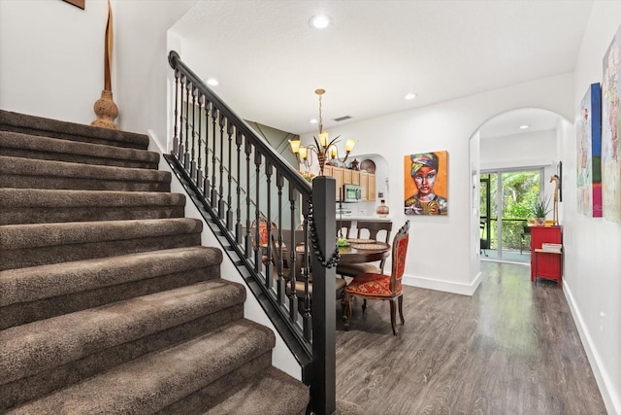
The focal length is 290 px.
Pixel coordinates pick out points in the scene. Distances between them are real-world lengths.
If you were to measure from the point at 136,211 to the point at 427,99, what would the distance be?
403cm

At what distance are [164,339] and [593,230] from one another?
3.14m

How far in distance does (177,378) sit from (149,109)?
2.67m

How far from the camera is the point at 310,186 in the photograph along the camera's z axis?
1.56m

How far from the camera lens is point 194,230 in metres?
2.03

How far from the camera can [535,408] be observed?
1786 millimetres

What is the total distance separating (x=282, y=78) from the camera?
366 cm

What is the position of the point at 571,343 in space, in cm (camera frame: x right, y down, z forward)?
(232, 121, 261)

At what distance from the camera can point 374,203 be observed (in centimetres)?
655

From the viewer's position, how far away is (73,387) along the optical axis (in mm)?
1075

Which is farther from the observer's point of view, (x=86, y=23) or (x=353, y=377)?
(x=86, y=23)

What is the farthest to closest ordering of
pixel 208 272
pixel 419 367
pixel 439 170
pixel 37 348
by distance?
pixel 439 170
pixel 419 367
pixel 208 272
pixel 37 348

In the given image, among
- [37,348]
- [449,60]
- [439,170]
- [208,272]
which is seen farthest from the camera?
[439,170]

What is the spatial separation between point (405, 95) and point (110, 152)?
3651mm

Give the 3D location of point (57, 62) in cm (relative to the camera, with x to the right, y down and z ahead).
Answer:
(-265, -152, 307)

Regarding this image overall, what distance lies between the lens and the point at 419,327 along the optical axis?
298 cm

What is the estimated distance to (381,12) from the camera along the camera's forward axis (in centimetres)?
243

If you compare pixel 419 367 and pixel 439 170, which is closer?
pixel 419 367

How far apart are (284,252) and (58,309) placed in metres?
1.91

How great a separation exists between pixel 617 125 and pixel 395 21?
5.87ft

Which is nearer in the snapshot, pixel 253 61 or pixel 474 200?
pixel 253 61

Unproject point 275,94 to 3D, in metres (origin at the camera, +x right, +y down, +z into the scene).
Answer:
(-0.51, -1.61, 4.20)

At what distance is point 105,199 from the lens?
6.04ft
